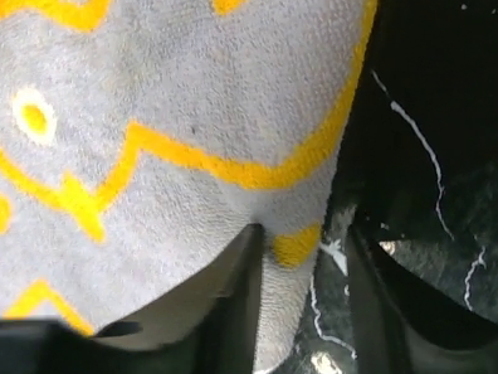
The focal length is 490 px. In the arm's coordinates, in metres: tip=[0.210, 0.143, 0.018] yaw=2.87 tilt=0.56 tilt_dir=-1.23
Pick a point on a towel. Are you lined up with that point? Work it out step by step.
Towel: pixel (135, 42)
Where the gripper would land: (303, 238)
Offset right in the picture ≈ -0.050 m
Offset up in the picture ≈ 0.056 m
Picture right, in the arm's axes = (cos(yaw), sin(yaw)) = (cos(2.87), sin(2.87)) = (-0.963, 0.268)
Picture up, in the arm's axes = (-sin(yaw), cos(yaw)) = (-0.268, -0.963)
Move = offset right × picture right + offset up × picture up = -0.050 × (-0.963, 0.268) + 0.056 × (-0.268, -0.963) = (0.033, -0.067) m
Goal = tip + move = (0.210, 0.143) + (0.033, -0.067) = (0.243, 0.076) m
Distance to move = √(0.033² + (-0.067)²) = 0.075 m
Lined up (within 0.02 m)? 0.075 ≥ 0.02, so no
